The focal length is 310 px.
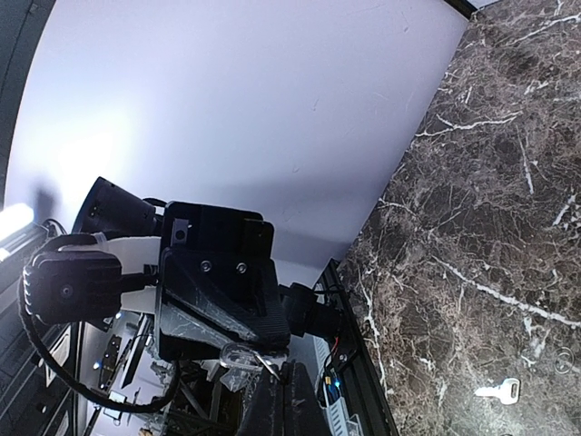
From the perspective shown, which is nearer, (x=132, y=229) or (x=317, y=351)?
(x=132, y=229)

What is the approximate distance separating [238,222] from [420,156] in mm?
486

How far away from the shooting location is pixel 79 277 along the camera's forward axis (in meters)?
0.13

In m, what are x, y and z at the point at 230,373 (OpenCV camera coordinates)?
(-0.161, 0.480, 0.876)

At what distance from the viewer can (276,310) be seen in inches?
5.57

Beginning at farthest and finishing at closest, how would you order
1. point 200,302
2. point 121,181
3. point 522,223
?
point 121,181 > point 522,223 > point 200,302

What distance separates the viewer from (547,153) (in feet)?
0.87

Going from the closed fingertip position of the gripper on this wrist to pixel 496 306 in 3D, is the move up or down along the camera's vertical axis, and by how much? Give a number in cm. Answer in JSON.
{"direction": "down", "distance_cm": 4.2}

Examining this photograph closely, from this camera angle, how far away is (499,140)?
1.166ft

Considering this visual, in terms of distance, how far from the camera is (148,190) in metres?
0.68

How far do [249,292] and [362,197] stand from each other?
0.58 metres

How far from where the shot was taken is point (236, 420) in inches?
108.13

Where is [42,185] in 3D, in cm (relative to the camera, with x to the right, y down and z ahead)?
(-63.8, -8.8, 65.6)

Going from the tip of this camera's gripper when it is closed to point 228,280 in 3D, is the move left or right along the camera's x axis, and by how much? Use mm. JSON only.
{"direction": "left", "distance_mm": 30}

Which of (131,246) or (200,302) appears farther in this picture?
(131,246)

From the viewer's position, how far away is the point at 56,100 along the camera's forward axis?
1.928ft

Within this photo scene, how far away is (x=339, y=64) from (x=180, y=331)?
0.63m

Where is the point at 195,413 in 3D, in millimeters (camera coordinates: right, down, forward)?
(-1015, 2289, 3075)

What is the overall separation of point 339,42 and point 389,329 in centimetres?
57.4

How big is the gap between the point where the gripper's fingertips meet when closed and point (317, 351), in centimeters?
56.0

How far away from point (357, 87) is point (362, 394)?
0.59 metres

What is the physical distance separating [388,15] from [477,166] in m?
0.43

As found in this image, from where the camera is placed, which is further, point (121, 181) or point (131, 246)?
point (121, 181)

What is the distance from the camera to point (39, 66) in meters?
0.55

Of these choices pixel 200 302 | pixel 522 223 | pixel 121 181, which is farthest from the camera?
pixel 121 181

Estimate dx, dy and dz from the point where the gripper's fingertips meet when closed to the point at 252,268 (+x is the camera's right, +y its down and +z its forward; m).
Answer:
(-0.017, -0.024, 0.081)

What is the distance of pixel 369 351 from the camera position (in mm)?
452
